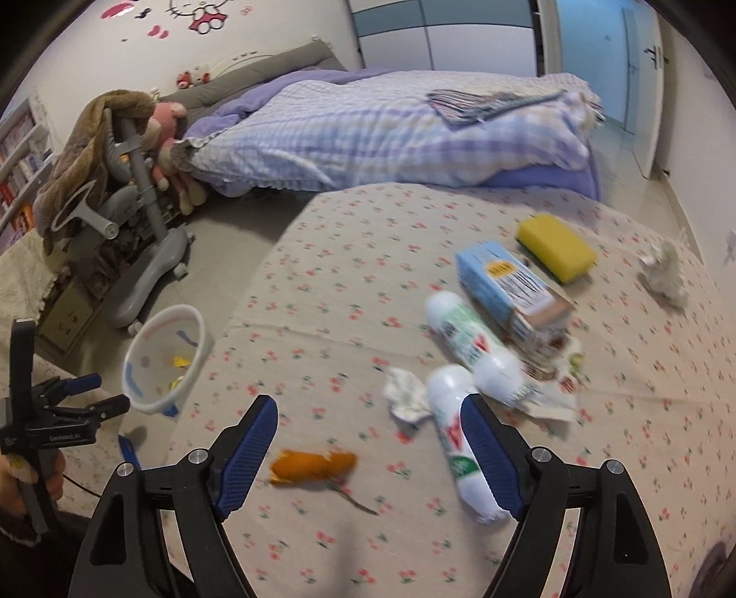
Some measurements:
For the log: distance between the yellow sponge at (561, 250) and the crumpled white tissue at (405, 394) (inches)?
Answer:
Around 8.7 inches, point to point.
